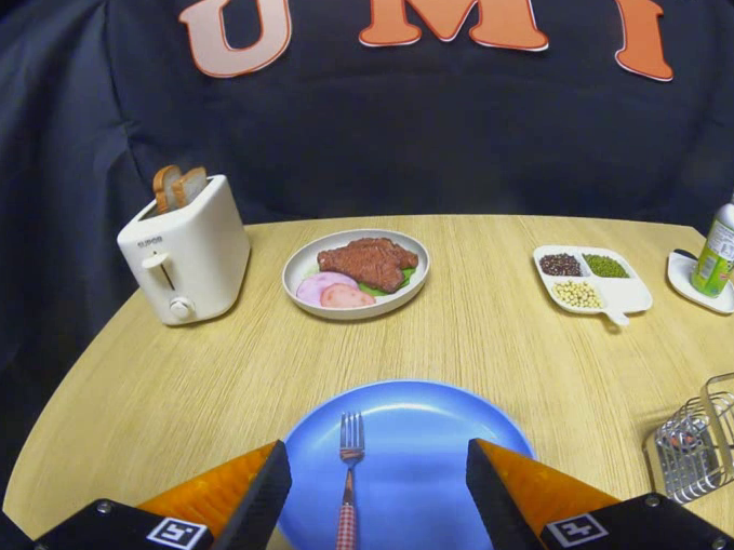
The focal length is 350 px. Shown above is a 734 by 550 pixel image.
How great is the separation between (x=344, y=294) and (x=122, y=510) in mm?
387

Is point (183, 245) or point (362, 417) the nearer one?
point (362, 417)

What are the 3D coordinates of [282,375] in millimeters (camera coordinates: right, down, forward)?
(-90, 119, 351)

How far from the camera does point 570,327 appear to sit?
1.164ft

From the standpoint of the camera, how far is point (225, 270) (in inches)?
17.61

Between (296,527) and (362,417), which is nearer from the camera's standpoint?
(296,527)

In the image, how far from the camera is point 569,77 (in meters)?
0.48

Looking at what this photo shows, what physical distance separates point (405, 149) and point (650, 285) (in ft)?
1.69

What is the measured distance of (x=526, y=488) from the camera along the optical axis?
86 millimetres

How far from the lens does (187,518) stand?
0.227 ft

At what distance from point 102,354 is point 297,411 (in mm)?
354

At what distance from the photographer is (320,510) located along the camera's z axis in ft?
0.68

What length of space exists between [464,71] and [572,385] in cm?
60.5

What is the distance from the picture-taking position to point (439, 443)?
252 millimetres

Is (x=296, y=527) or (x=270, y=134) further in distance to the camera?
(x=270, y=134)

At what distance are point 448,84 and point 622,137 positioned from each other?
0.37 metres

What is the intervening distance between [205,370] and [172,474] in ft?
0.50

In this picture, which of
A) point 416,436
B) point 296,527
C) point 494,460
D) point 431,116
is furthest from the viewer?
point 431,116

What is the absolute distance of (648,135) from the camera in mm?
505

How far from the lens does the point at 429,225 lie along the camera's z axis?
629mm

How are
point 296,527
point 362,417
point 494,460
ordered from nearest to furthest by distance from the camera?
point 494,460
point 296,527
point 362,417

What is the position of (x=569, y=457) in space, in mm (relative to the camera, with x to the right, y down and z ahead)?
(165, 167, 217)

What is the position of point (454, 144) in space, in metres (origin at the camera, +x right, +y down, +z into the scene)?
(0.165, -0.293, 0.629)
